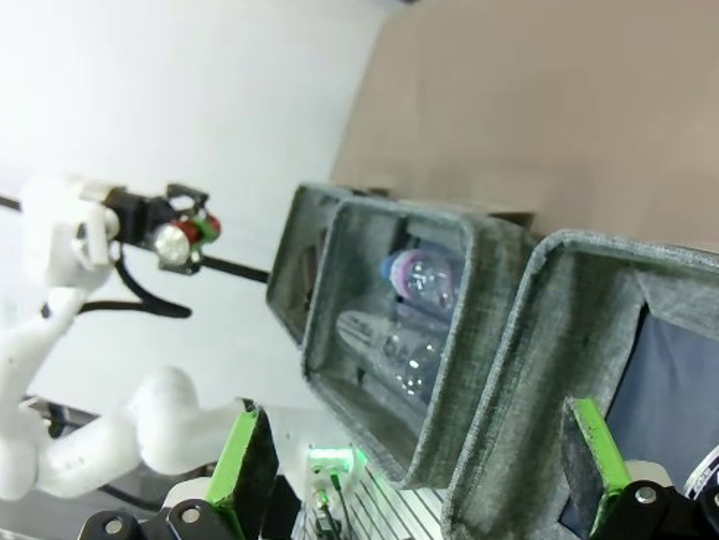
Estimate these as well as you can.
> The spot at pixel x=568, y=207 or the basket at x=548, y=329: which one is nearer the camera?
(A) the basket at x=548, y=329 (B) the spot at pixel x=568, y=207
A
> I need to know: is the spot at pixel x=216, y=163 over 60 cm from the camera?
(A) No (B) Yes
B
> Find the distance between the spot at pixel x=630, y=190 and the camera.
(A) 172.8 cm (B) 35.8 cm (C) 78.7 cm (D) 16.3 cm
B
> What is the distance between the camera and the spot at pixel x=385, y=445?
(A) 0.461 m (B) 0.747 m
A
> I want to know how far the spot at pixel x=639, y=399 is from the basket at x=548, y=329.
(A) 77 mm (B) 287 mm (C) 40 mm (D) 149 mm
A
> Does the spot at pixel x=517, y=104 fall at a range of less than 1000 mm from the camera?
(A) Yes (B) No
A
